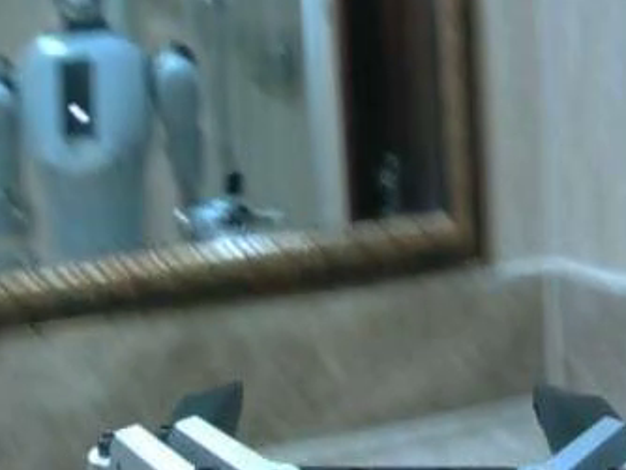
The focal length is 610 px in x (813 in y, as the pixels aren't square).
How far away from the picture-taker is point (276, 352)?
0.675 meters

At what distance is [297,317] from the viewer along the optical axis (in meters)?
0.677

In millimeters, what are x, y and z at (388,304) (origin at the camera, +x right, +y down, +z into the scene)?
(86, 58, 691)

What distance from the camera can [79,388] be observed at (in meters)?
0.649

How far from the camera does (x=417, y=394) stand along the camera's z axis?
0.701 metres

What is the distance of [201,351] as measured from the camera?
0.664m

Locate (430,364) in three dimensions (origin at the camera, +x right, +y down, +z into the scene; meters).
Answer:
(0.135, 0.111, 0.701)

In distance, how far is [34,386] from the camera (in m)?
0.643

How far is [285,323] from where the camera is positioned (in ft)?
2.218

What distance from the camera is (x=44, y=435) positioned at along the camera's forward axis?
0.646m

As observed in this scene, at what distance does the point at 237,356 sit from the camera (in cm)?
67.0

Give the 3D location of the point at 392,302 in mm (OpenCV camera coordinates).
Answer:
(91, 57, 692)
